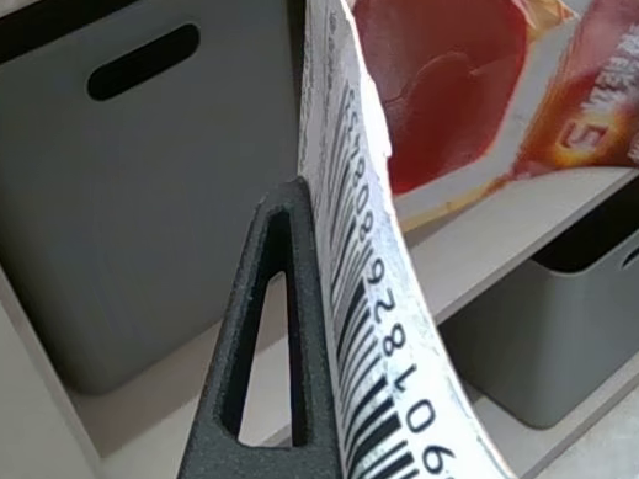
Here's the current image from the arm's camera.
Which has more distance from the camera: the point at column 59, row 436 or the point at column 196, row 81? The point at column 196, row 81
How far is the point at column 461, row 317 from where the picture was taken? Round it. 100 centimeters
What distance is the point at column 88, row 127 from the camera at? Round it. 47 centimeters
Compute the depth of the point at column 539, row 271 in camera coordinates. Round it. 83 centimeters
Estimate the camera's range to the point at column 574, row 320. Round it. 88 centimeters
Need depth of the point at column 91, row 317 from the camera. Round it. 56 centimeters
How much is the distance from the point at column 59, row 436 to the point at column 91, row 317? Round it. 14 centimeters
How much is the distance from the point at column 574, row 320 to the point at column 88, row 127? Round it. 60 centimeters
